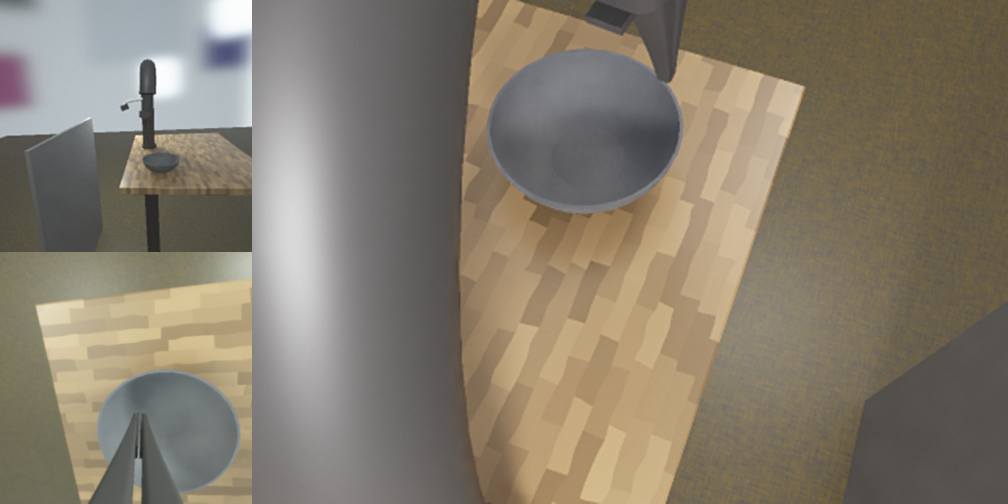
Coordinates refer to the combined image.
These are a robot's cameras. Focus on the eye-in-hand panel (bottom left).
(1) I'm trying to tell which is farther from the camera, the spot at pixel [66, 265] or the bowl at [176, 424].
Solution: That would be the spot at pixel [66, 265].
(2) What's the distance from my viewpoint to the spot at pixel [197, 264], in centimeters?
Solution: 96.3 cm or so.
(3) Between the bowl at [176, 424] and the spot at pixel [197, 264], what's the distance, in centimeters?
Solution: About 91.6 cm, straight-line.
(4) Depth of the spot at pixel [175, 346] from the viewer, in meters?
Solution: About 0.270 m from the camera.
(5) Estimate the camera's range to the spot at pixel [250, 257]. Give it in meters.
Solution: About 0.912 m from the camera.
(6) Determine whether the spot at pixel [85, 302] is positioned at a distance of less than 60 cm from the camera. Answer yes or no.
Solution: yes
